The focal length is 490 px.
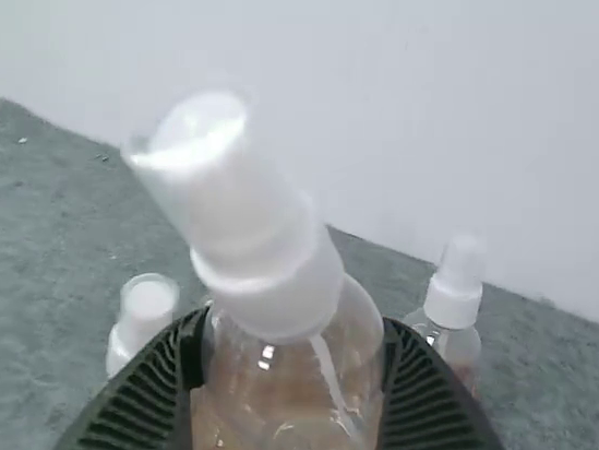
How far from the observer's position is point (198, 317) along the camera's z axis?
0.120 metres

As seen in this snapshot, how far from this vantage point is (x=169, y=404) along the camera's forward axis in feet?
0.307

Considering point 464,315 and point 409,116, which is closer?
point 464,315

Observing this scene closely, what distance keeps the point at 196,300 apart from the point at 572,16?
0.322 metres

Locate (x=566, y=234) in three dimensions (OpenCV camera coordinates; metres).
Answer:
(0.207, 0.007, 0.380)

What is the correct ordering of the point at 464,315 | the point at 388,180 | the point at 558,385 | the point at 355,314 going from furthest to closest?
the point at 388,180
the point at 558,385
the point at 464,315
the point at 355,314

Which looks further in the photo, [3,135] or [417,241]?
[3,135]

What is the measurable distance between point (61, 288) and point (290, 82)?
248 mm

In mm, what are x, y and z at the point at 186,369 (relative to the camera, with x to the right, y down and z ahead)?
(-25, 32, 108)

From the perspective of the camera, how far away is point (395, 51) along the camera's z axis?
37.5cm

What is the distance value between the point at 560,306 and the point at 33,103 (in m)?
0.609

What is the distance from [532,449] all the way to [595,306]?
0.154 metres

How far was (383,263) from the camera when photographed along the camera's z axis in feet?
1.436

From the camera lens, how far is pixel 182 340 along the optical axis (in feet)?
0.366

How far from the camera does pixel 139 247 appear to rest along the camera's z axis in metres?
0.420

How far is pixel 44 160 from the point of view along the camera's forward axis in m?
0.522

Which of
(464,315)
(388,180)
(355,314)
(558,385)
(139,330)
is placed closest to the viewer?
(355,314)

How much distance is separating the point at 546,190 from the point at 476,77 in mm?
101

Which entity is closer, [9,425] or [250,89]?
[9,425]

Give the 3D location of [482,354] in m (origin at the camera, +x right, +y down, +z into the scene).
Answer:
(0.135, 0.095, 0.360)

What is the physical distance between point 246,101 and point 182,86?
2.82 inches

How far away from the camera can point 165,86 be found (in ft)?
1.614

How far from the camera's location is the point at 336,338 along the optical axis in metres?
0.104
